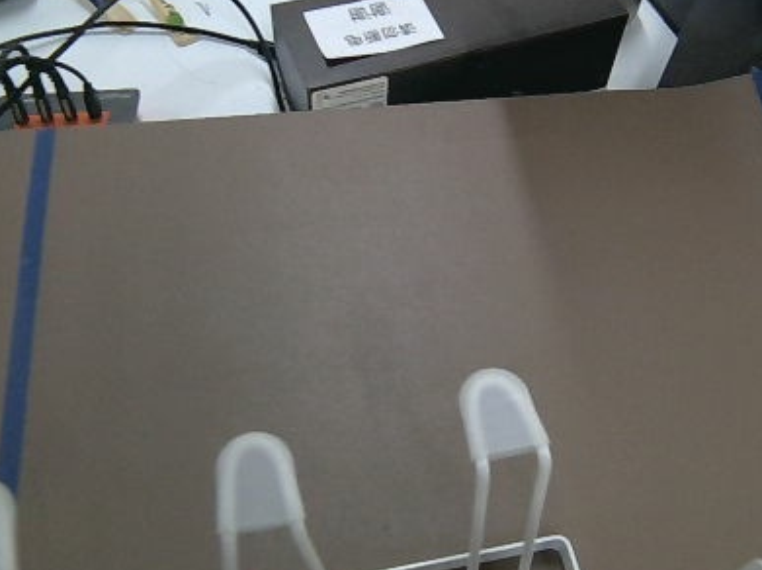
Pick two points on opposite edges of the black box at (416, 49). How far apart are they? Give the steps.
Actual span ≈ 23.1 cm
Edge pixels: (284, 77), (623, 7)
Span in the image = √((623 − 284)² + (77 − 7)²) = 346 px
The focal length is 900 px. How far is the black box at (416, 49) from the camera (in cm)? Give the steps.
Distance = focal length × actual span / span in the image = 900 × 23.1 / 346 = 60.1 cm
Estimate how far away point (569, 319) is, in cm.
43.6
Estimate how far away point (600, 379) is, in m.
0.420
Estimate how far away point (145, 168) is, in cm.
46.9
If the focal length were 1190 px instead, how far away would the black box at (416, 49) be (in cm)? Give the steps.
Distance = focal length × actual span / span in the image = 1190 × 23.1 / 346 = 79.4 cm
